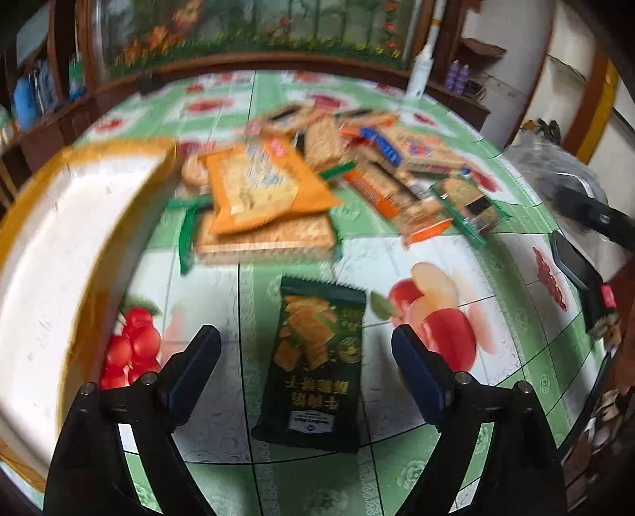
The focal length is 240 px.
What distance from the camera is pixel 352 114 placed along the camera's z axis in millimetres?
276

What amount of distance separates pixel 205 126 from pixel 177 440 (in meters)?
0.34

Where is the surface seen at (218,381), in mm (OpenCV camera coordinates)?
(-45, 63, 110)

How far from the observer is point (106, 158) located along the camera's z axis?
179 millimetres

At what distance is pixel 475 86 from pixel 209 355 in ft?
6.00

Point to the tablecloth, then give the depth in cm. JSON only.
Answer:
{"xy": [496, 317], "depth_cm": 14.8}

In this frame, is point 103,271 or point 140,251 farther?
point 140,251

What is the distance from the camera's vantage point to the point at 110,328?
0.365 feet

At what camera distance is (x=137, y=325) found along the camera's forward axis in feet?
0.39

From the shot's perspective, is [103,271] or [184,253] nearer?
[103,271]

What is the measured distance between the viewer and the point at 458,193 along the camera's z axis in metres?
0.21

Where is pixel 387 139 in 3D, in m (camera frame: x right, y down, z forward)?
(0.079, -0.115, 0.206)

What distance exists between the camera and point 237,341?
4.92 inches

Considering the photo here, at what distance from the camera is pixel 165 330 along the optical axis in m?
0.12

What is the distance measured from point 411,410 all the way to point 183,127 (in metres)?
0.39

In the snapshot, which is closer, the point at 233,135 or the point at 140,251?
the point at 140,251

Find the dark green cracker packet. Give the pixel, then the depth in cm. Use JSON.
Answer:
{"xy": [313, 369], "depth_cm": 12.0}

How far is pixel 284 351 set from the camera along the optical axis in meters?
0.12

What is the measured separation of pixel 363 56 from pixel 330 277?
4.607 feet
